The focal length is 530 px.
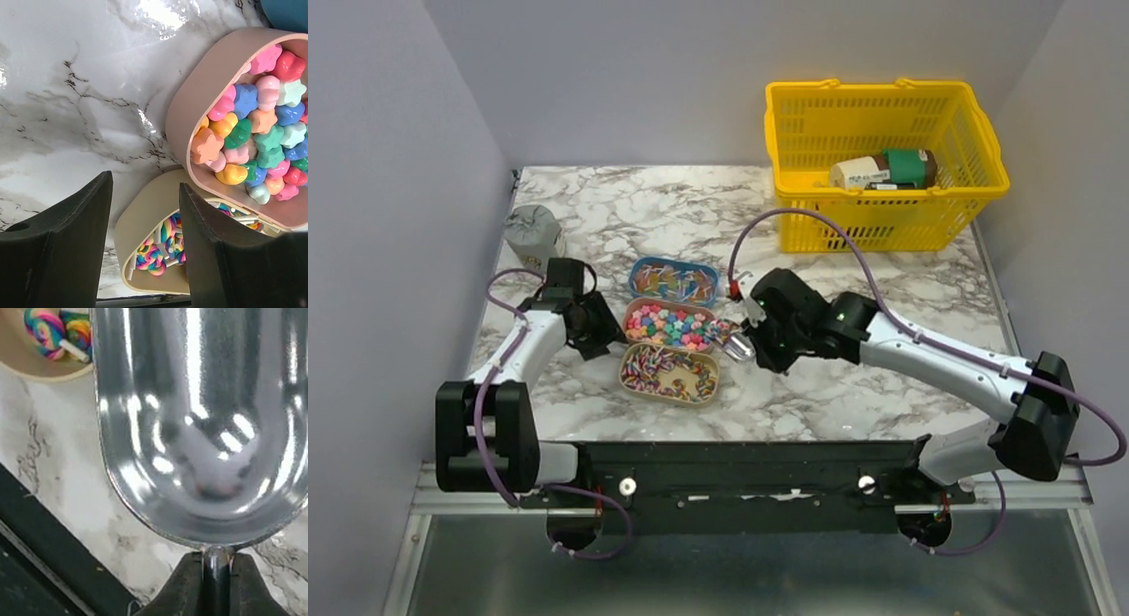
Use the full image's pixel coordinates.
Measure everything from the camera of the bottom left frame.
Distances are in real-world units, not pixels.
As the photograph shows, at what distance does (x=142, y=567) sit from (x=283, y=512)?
0.598 ft

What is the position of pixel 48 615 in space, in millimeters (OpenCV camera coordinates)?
(-61, 91, 320)

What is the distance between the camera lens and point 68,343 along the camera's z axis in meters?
0.26

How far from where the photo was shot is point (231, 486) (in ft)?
0.41

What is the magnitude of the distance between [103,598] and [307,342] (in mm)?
226

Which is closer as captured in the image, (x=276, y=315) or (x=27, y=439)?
(x=276, y=315)

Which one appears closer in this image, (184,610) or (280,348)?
(184,610)

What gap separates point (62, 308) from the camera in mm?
261

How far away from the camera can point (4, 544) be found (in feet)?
1.04

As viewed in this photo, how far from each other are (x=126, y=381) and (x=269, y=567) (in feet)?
0.58

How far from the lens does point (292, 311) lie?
120 millimetres

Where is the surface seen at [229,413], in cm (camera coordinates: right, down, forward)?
(1.8, -1.2, 12.4)

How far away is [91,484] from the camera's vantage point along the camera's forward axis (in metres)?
0.29

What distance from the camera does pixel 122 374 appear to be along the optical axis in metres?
0.13

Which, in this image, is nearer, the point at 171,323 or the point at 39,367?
the point at 171,323

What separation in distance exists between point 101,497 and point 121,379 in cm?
16.7

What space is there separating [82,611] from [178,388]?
22.4 centimetres

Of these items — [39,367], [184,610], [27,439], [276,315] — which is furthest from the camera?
[27,439]

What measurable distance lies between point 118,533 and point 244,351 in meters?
0.19

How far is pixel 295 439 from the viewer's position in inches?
4.82

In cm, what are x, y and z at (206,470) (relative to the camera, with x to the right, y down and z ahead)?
(1.3, 0.2, 12.7)

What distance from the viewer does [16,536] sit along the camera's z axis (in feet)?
1.03

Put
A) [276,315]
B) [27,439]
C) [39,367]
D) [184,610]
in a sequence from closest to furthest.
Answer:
[184,610] → [276,315] → [39,367] → [27,439]
